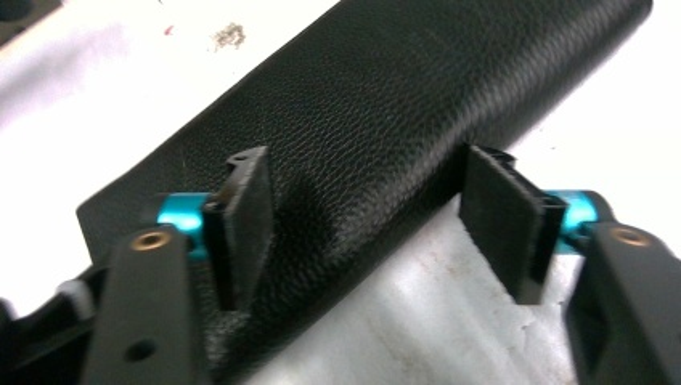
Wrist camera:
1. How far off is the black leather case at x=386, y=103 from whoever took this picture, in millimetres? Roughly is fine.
103 millimeters
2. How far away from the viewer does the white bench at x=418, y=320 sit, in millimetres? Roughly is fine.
95 millimeters
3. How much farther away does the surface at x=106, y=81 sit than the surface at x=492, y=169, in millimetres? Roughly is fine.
128 millimeters
